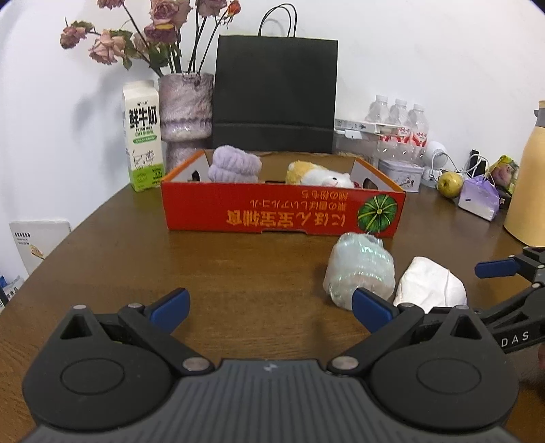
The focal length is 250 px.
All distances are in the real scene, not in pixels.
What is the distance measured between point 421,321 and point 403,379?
0.041 m

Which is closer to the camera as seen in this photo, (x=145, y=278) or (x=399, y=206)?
(x=145, y=278)

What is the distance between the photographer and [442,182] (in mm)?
525

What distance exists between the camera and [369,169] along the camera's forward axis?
433 mm

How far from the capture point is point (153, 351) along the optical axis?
65 millimetres

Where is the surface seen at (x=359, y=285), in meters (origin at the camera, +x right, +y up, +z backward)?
(0.073, -0.048, -0.196)

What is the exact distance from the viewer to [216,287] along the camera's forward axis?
238 millimetres

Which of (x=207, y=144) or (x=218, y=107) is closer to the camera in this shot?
(x=218, y=107)

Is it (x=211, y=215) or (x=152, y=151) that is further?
(x=152, y=151)

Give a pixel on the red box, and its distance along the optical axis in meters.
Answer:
[282,211], 0.318 meters

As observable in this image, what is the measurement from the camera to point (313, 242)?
320 millimetres

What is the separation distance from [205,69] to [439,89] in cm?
66.5

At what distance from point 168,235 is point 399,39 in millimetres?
740

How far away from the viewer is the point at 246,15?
1.519 feet

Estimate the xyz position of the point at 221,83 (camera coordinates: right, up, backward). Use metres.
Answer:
(-0.100, 0.292, -0.453)

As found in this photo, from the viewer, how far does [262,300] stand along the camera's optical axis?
8.86 inches

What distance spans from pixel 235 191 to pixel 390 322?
0.828 ft

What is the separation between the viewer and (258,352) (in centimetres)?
17.3
